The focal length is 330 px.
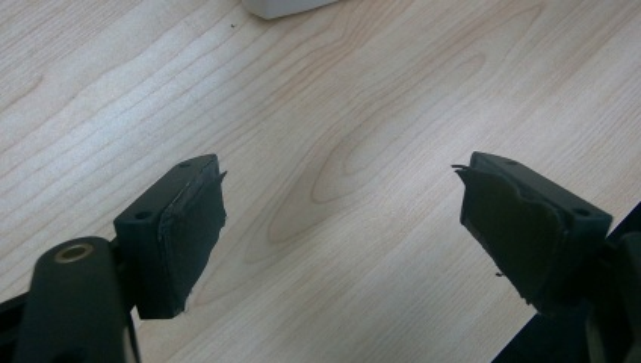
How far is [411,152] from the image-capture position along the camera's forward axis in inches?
6.97

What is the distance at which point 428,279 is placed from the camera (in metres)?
0.18

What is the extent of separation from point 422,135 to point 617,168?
0.12 meters

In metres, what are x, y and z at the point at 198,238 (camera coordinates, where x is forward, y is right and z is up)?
(0.089, -0.033, -0.015)

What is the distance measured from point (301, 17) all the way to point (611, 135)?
0.20 meters

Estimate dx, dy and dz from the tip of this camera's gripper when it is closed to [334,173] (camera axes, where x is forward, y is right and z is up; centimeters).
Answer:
(6.3, 0.3, 0.0)

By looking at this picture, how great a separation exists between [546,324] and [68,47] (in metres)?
0.29

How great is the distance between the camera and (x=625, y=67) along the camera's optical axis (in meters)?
0.20

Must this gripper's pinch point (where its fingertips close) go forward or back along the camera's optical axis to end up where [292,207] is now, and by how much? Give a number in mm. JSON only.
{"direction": "forward", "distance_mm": 59}

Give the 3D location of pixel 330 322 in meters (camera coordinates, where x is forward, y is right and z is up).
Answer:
(0.167, 0.005, -0.072)

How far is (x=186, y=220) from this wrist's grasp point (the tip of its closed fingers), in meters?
0.05

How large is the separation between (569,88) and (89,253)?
0.24 metres

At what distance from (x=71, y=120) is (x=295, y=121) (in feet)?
0.34

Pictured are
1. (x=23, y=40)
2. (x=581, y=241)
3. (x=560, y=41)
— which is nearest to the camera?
(x=581, y=241)

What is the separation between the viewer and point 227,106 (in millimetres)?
164

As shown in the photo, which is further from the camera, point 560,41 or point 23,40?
point 560,41

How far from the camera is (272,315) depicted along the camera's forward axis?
0.536 ft

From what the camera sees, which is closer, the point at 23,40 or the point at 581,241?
the point at 581,241

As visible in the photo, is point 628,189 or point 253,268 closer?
point 253,268

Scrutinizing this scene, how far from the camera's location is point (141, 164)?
6.18 inches

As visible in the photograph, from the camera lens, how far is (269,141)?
166 mm

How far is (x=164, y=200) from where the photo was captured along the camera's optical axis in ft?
0.26

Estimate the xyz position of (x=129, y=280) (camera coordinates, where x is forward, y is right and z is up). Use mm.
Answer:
(74, -43, -22)

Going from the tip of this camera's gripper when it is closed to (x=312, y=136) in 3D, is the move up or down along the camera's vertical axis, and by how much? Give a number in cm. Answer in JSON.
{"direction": "up", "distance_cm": 1.8}

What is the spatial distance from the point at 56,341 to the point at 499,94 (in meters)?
0.21

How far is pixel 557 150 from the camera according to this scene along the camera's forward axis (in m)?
0.19

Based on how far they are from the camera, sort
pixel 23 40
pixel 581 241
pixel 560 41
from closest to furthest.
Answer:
pixel 581 241
pixel 23 40
pixel 560 41
